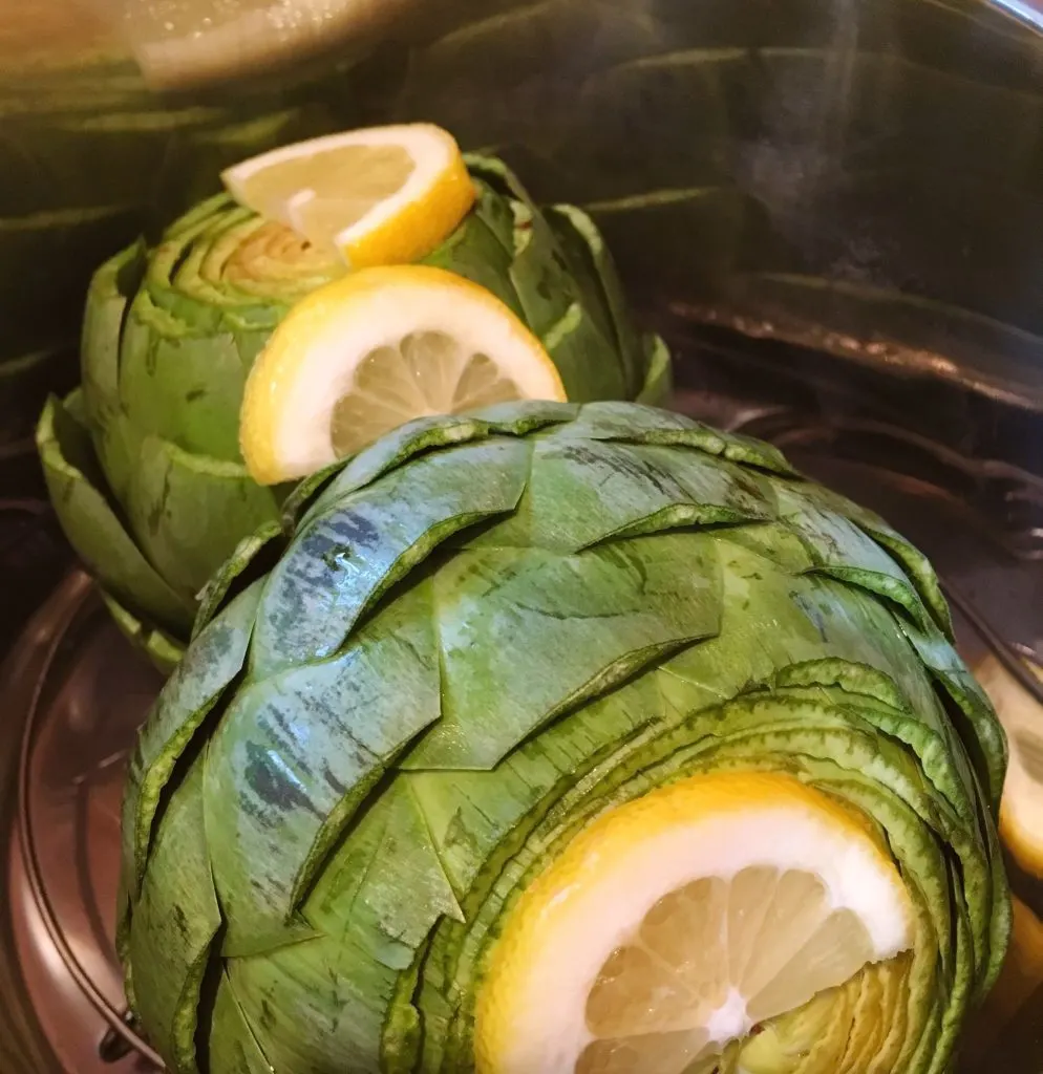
The object referred to as the large green artichoke at (x=206, y=351) is roughly 106 mm long.
As for the artichoke leaf at (x=312, y=767) and the large green artichoke at (x=206, y=351), the farther away is the large green artichoke.
The artichoke leaf at (x=312, y=767) and the large green artichoke at (x=206, y=351) are 100 mm apart.
